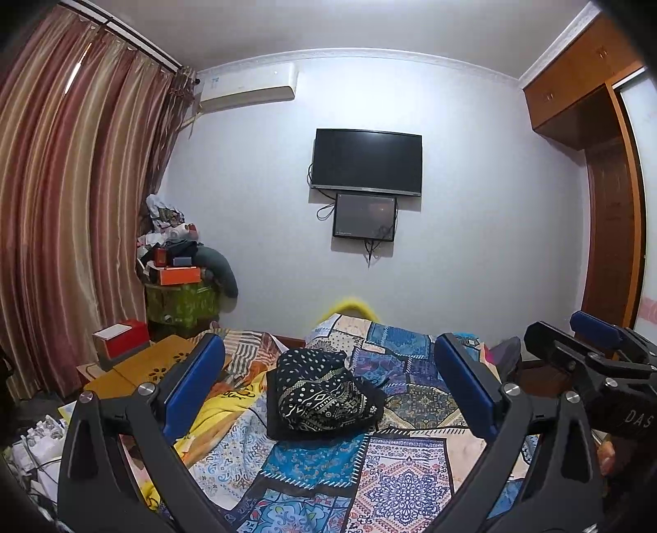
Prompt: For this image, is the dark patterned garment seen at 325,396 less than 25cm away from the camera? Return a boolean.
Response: false

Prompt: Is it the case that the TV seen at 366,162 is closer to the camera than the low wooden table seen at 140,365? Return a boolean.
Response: false

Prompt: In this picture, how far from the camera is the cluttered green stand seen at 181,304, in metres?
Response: ~1.380m

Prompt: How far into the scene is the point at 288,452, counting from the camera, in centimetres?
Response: ~43.4cm

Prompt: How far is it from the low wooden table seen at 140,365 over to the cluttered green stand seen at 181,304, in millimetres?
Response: ~788mm

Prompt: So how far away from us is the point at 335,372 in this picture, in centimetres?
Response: ~63.1cm

